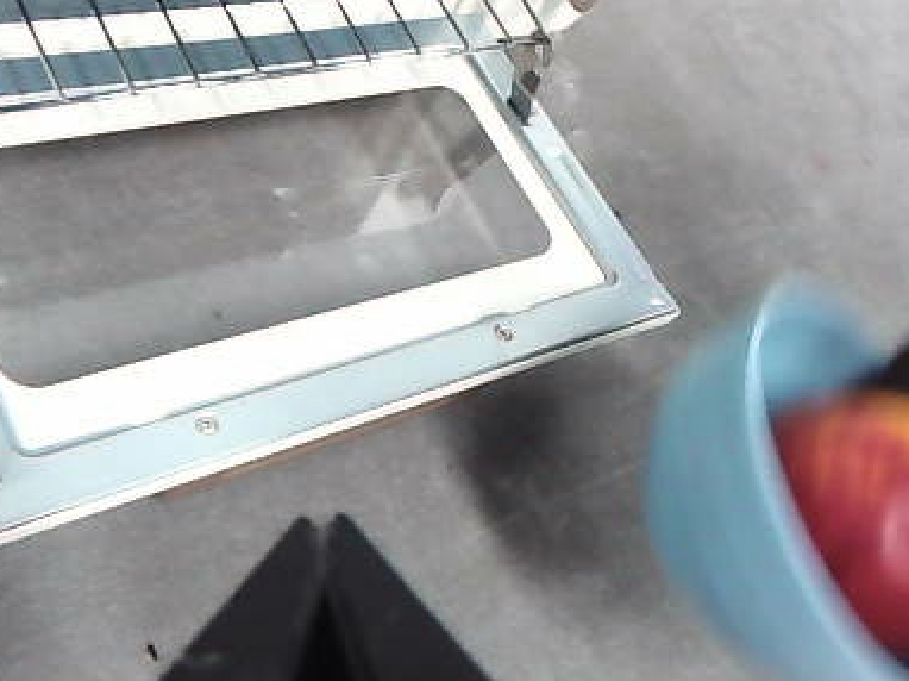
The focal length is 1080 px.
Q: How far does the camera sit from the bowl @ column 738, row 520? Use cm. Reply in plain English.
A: I'd say 30.1 centimetres.
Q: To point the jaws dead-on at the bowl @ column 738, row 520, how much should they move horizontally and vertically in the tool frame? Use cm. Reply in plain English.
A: You'd move 11.4 centimetres to the right and 9.6 centimetres down.
